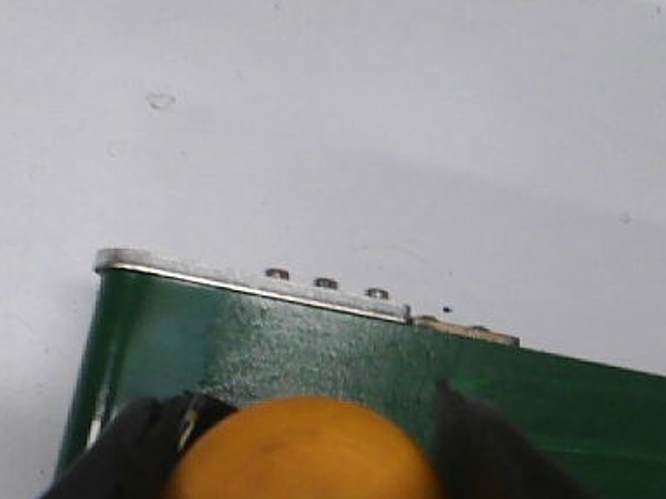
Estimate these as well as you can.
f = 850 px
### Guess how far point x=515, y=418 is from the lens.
Approximately 22.7 cm.

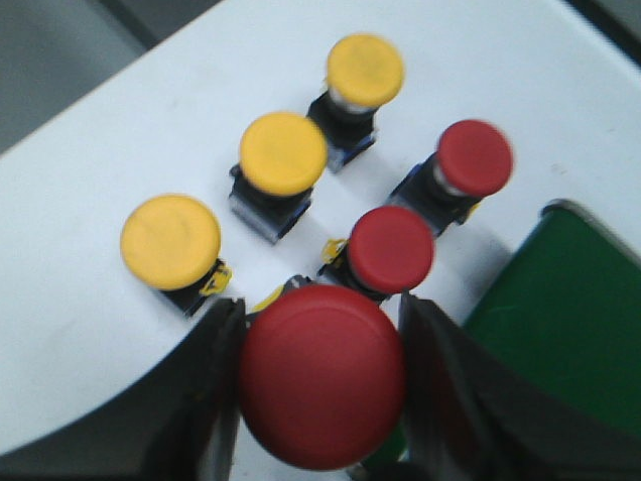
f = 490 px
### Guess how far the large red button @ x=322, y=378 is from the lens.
Approximately 10.8 cm.

